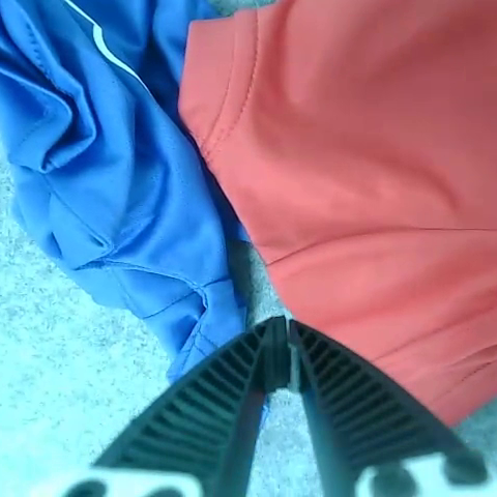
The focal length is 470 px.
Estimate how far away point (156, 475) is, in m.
0.076
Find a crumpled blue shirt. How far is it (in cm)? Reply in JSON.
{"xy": [111, 176], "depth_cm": 16.4}
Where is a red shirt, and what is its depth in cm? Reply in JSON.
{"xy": [420, 186], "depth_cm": 20.4}
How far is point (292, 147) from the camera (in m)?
0.194
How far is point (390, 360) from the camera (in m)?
0.223
